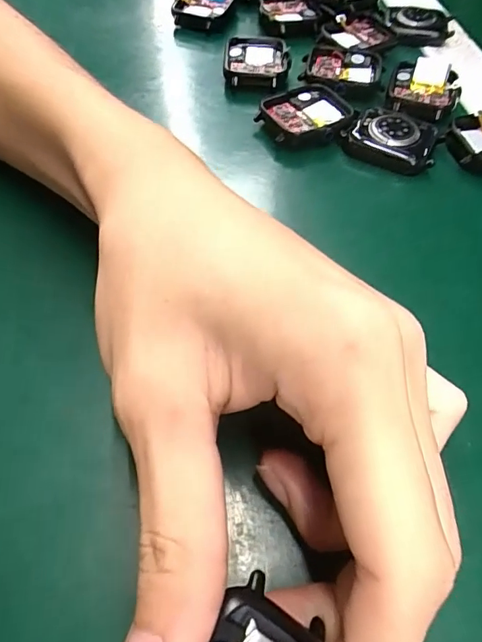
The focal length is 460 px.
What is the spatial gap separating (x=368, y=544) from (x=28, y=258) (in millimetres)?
169

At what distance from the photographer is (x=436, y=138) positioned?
0.761 ft

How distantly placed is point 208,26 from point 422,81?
0.467ft

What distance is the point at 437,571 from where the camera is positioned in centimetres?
8.7

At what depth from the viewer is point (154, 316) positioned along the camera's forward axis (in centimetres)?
11.2

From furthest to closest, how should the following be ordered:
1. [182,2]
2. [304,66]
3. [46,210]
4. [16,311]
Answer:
[182,2] → [304,66] → [46,210] → [16,311]

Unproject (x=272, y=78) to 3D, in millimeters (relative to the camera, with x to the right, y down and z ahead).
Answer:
(18, -135, 253)

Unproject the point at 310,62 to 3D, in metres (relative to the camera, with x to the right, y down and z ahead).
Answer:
(0.041, -0.152, 0.268)

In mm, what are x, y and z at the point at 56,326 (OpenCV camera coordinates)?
(-70, 2, 173)

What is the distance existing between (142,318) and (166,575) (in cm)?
5.6

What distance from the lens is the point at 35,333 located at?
17.4 cm

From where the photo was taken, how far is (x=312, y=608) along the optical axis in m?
0.114

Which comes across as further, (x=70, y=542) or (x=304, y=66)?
(x=304, y=66)

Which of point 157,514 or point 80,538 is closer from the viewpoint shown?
point 157,514

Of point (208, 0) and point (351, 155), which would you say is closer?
point (351, 155)

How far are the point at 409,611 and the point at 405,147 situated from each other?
201 millimetres

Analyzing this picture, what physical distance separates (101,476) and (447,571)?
9.9 cm

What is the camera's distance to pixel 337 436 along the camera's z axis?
92 millimetres

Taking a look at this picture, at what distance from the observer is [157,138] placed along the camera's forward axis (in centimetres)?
14.9

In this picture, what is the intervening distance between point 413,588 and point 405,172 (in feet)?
0.639

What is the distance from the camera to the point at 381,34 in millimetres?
290

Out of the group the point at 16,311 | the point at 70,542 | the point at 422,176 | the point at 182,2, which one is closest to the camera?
the point at 70,542

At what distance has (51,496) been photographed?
0.461 feet
